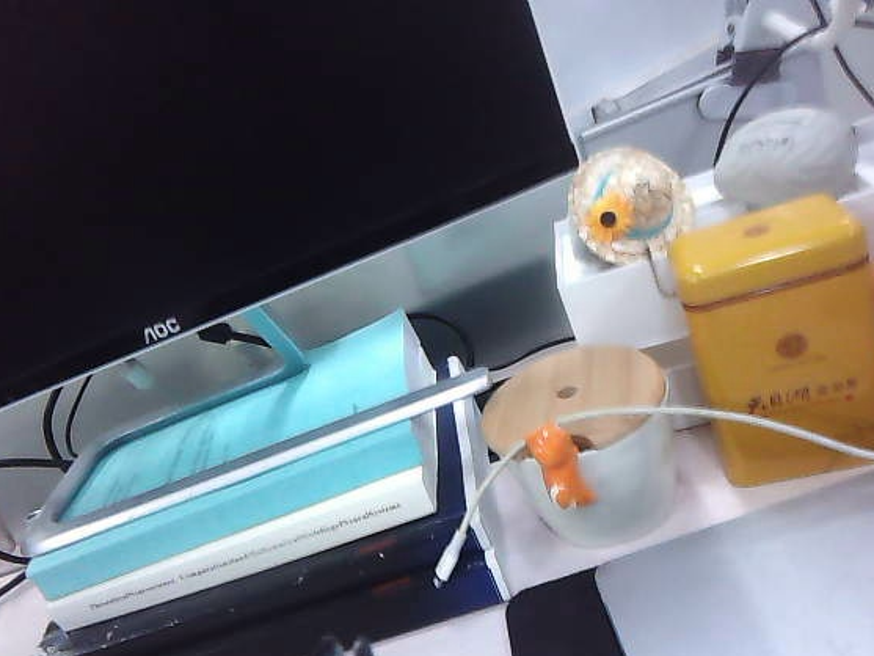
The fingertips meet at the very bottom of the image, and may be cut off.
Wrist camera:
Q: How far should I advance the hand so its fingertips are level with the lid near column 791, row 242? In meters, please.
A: 0.267 m.
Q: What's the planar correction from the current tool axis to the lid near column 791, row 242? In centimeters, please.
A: Right 18.2 cm / down 4.4 cm.
